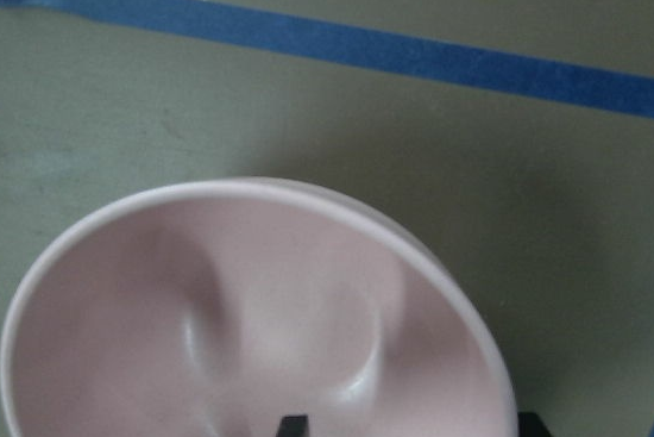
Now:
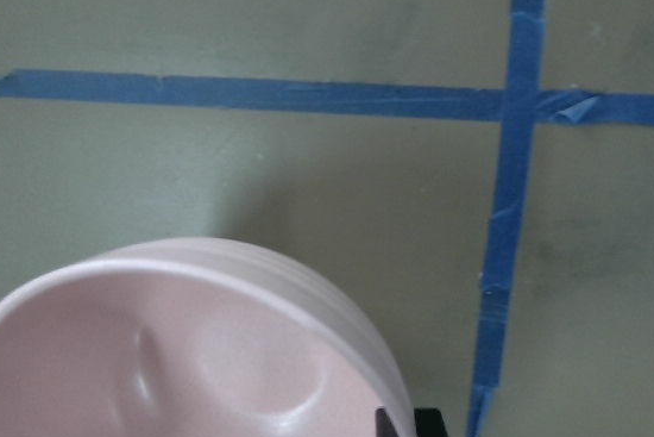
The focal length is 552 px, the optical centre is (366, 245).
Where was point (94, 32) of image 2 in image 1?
out of view
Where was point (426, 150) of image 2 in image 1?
out of view
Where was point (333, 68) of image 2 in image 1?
out of view
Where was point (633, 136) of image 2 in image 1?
[63, 26]
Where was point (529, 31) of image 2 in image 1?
out of view
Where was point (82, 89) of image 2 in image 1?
out of view
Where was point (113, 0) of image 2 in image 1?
out of view
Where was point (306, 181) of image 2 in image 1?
out of view
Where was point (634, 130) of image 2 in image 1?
[63, 19]
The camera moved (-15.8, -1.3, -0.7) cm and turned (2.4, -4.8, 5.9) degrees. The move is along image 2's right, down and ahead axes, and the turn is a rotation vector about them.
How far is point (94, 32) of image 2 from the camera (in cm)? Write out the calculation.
Same point in image 1: out of view, so can't triangulate
Depth by eye ≈ 18.3 cm
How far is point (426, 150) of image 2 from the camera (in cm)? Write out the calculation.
Same point in image 1: out of view, so can't triangulate
Depth by eye ≈ 17.9 cm
